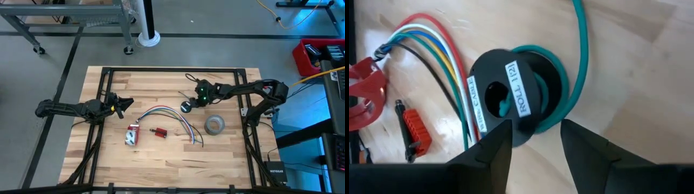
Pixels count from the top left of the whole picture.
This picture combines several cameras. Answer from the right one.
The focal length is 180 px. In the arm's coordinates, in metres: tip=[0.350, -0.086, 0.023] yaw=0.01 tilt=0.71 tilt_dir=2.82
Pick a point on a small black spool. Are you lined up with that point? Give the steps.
Small black spool: pixel (510, 96)
Going straight down, the gripper lands at: (538, 125)
Offset right in the picture ≈ -0.019 m
Offset up in the picture ≈ 0.017 m
Picture right, in the arm's axes = (cos(yaw), sin(yaw)) = (cos(0.01), sin(0.01)) = (1.000, 0.010)
Picture up, in the arm's axes = (-sin(yaw), cos(yaw)) = (-0.010, 1.000)
Move = offset right × picture right + offset up × picture up = -0.019 × (1.000, 0.010) + 0.017 × (-0.010, 1.000) = (-0.019, 0.017) m
Target = tip + move = (0.350, -0.086) + (-0.019, 0.017) = (0.331, -0.069) m
Distance to move = √((-0.019)² + 0.017²) = 0.025 m
Lined up (within 0.02 m)? 0.025 ≥ 0.02, so no
